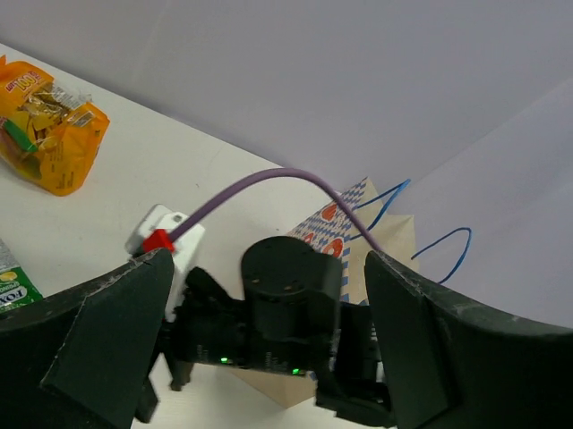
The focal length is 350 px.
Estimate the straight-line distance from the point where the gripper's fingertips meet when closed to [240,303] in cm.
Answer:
15.8

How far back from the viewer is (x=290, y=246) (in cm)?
25.1

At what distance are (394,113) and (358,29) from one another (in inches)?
9.58

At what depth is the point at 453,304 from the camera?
3.37 inches

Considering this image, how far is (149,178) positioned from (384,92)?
21.49 inches

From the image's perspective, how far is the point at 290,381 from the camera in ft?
1.783

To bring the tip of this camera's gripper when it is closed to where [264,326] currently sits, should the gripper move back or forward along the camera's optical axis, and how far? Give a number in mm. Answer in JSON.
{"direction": "forward", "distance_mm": 100}

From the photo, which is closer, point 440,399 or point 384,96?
point 440,399

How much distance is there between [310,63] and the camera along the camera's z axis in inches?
28.48

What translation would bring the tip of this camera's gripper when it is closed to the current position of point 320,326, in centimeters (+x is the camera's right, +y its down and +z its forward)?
(3.4, 5.9, 9.6)

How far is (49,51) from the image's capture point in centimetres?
64.9

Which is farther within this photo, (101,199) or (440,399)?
(101,199)

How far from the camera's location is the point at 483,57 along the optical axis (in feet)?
2.454

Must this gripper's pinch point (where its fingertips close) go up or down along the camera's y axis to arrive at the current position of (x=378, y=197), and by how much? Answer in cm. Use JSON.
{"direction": "up", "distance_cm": 4.8}

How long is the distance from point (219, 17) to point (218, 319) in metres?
0.567

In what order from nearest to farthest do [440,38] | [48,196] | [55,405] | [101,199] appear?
[55,405]
[48,196]
[101,199]
[440,38]

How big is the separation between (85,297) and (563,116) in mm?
1024

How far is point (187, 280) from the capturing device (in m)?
0.297

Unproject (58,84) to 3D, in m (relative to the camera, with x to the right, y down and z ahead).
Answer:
(-0.313, -0.189, 0.492)

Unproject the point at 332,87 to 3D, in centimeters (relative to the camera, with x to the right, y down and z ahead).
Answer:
(11.7, -28.9, 77.4)

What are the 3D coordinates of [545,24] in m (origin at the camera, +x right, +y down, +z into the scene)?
(0.535, -0.389, 0.701)

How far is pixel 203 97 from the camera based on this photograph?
767mm

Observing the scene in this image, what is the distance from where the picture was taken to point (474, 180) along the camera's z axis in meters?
0.927

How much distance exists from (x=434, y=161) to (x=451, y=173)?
2.34 inches

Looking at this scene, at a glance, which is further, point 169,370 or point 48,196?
point 48,196

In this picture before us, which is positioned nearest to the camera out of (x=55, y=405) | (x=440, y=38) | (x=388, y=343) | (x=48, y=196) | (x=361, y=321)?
(x=55, y=405)

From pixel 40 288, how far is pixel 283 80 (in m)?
0.581
